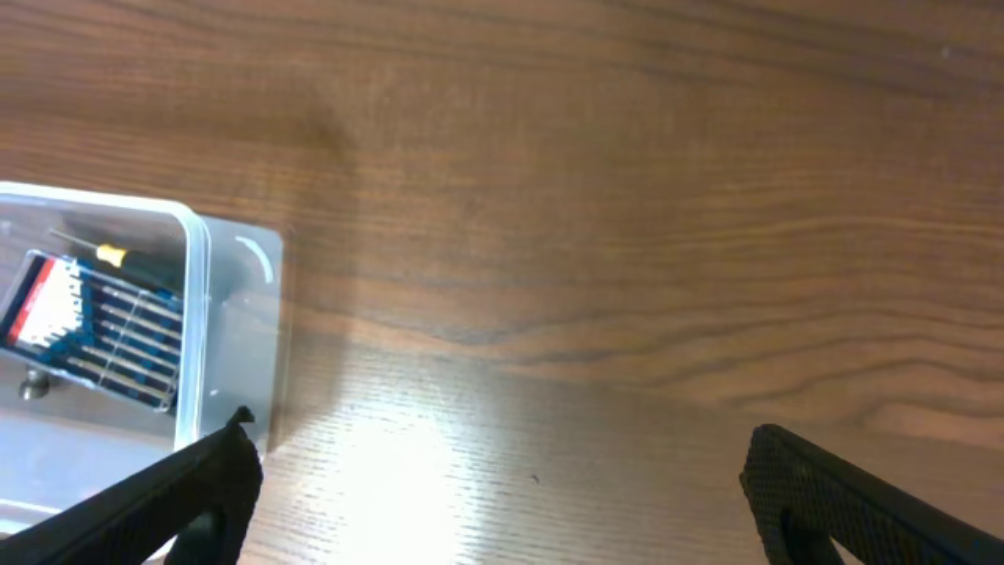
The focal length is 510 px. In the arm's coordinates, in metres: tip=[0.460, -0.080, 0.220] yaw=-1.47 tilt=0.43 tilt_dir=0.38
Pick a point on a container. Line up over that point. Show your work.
Container: pixel (82, 438)
Going straight down, the gripper lands at: (545, 330)
Gap right in the image ≈ -0.344 m
Gap up in the image ≈ -0.088 m
Image right, in the arm's axes = (cos(yaw), sin(yaw)) = (cos(-1.47), sin(-1.47)) = (0.101, -0.995)
Image up, in the arm's axes = (-sin(yaw), cos(yaw)) = (0.995, 0.101)
Move = gap right * image right + gap up * image up = -0.344 * (0.101, -0.995) + (-0.088) * (0.995, 0.101) = (-0.122, 0.333) m
New position = tip + move = (0.460, -0.080) + (-0.122, 0.333) = (0.338, 0.253) m
Length of the move = sqrt((-0.122)^2 + 0.333^2) = 0.355 m
Lined up before moving (within 0.02 m)? 0.355 >= 0.02, so no
